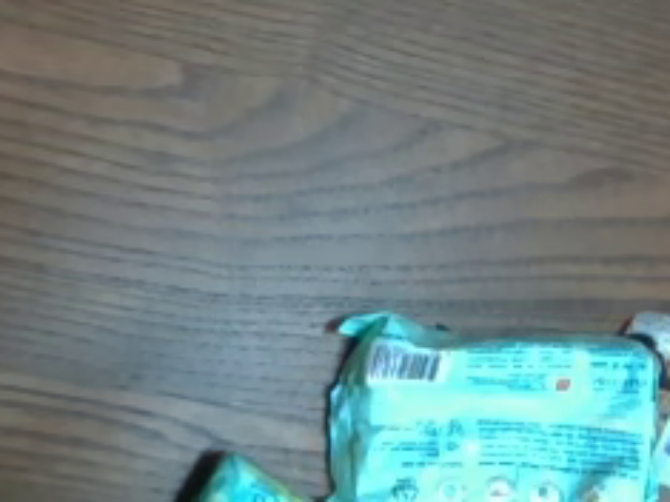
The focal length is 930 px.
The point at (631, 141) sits 397 millimetres from the camera.
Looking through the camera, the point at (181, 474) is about 327 millimetres away.
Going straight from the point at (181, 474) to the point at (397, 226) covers 125 millimetres.
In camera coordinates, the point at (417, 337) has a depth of 339 millimetres.
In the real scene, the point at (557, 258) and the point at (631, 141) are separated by 59 millimetres, point to point.
